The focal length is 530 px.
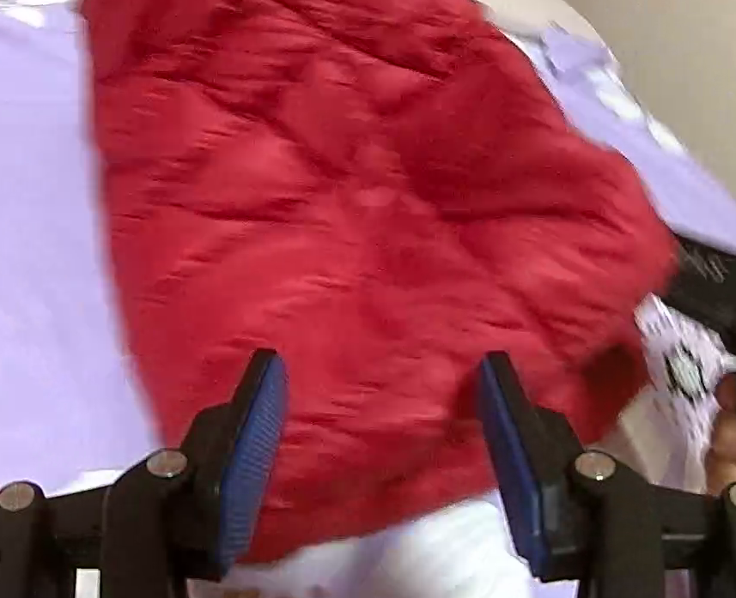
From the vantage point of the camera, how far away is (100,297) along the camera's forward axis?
0.24 meters

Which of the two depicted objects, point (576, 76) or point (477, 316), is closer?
point (477, 316)

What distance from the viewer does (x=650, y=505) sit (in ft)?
0.22

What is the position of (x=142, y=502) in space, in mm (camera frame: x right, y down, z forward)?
(-33, 31, 69)

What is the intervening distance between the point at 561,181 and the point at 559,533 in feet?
0.30

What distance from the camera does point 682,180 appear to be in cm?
51.5

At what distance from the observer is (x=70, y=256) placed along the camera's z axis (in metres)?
0.25

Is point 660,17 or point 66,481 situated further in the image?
point 660,17

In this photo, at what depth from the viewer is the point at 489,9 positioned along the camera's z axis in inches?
23.65

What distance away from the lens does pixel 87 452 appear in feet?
0.64

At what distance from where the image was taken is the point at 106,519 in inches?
2.55

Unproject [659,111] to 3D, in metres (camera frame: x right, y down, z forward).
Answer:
(0.688, -0.426, 1.050)

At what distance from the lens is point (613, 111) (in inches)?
22.85

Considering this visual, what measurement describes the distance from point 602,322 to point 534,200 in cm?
3.6

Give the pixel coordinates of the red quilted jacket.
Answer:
(353,203)

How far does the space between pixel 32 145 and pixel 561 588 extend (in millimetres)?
402

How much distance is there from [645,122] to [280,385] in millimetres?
664

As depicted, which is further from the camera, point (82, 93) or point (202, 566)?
point (82, 93)
